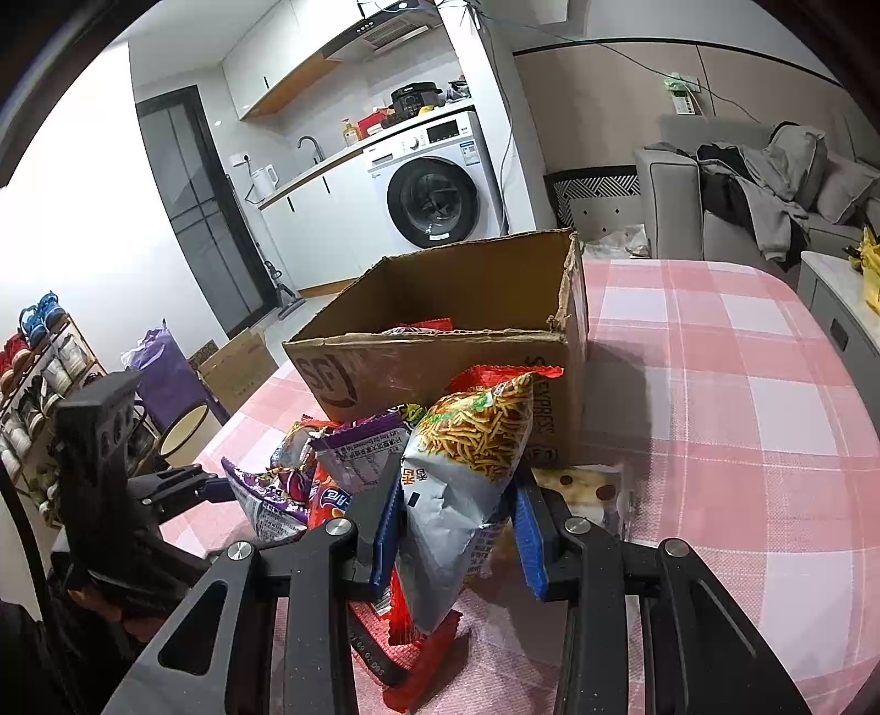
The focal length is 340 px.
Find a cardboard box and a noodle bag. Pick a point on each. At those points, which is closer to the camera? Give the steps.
Cardboard box: pixel (234, 373), depth: about 134.5 cm
Noodle bag: pixel (462, 452), depth: about 9.6 cm
Comparison: 9.6 < 134.5
Closer: noodle bag
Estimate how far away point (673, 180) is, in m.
0.95
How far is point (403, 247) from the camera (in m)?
2.08
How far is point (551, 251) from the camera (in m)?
0.30
